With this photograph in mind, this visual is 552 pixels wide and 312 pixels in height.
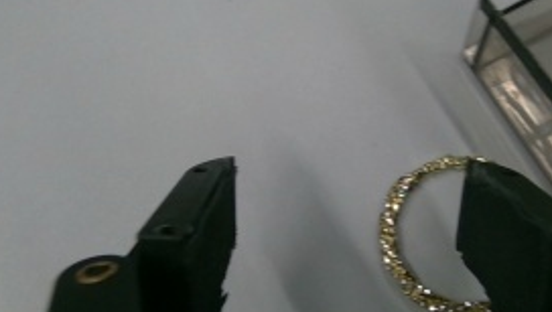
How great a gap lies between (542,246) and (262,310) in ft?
0.251

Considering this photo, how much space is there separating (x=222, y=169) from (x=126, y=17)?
91 millimetres

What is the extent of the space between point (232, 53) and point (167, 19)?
0.092 ft

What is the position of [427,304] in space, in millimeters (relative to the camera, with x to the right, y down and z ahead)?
(39, 38, 110)

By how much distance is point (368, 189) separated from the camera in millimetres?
122

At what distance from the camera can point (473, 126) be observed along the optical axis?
4.75 inches

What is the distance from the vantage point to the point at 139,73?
0.149 meters

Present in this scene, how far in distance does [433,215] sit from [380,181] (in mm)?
17

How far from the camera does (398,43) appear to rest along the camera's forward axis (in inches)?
5.21

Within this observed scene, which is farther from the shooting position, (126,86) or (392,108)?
(126,86)

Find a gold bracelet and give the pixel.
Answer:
(423, 238)

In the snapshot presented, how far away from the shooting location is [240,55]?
0.469 ft

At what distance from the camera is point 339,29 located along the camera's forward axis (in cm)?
13.8

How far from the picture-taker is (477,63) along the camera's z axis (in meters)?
0.125

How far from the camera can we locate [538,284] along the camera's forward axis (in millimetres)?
64

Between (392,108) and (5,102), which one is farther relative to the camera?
(5,102)

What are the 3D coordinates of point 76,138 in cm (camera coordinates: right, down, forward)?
(-6.5, -0.6, 14.7)
